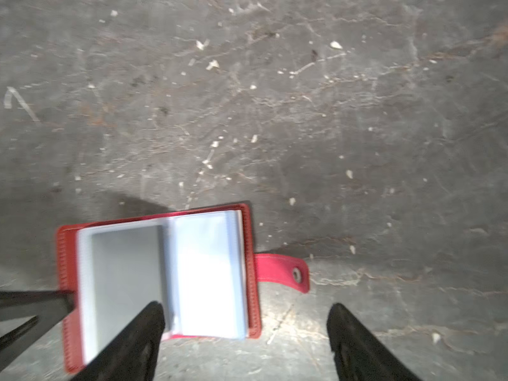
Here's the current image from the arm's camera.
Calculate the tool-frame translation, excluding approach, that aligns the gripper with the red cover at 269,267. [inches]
right by 0.8 inches, down by 2.0 inches
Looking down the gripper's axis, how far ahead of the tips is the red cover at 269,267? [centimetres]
7.3 centimetres
